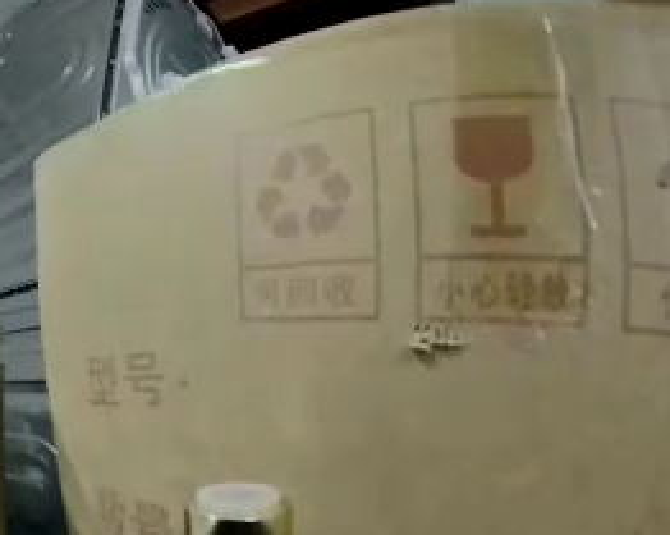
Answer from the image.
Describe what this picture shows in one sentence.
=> A large cardboard box printed with a recycling symbol, a red goblet symbol and Chinese text fills most of the view, with grey and dark objects behind it and a pale-topped object at the bottom edge.
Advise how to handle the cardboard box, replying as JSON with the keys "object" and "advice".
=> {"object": "cardboard box", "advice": "Treat it as fragile: move it slowly, set it down gently and avoid pressing on the torn spot."}
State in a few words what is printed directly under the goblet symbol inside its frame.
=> A line of Chinese characters
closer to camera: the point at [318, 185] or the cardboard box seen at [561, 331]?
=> The cardboard box seen at [561, 331].
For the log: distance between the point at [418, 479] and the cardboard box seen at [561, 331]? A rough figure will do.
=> 63 millimetres.
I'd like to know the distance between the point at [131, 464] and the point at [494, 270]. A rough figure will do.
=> 167 millimetres.
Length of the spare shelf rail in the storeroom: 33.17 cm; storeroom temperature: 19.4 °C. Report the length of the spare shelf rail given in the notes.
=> The spare shelf rail is 33.17 cm long.
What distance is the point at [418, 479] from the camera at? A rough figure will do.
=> 113 millimetres.
